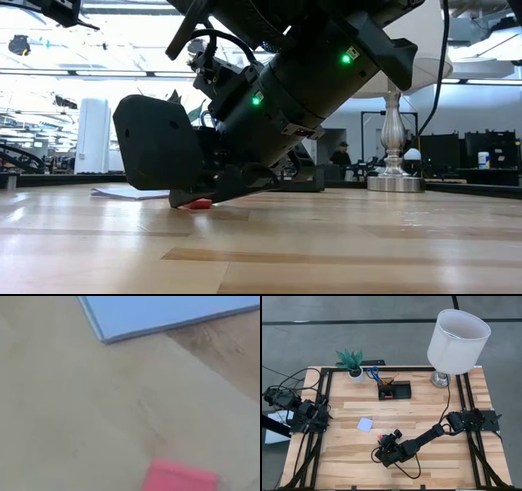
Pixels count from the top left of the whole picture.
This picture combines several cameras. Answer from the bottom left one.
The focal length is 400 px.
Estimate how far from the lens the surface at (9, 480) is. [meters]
0.11

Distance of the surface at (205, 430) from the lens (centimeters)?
12

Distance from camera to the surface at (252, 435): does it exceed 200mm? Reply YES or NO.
NO

